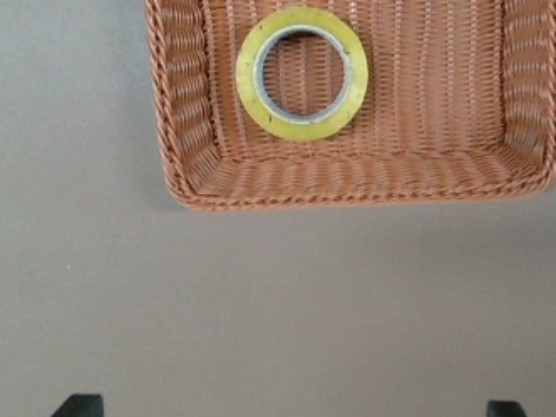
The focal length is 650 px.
The camera depth at the spot at (32, 121) is 63.2 cm.
Measured point to point, the spot at (240, 231) and the spot at (156, 236) are 8.2 cm apart.
From the viewpoint of this photo, the spot at (32, 275) is 66.3 cm away.
Along the camera's viewing axis, the spot at (240, 231) is 63.8 cm out.
From the viewpoint of this photo, the spot at (314, 5) is 58.3 cm away.
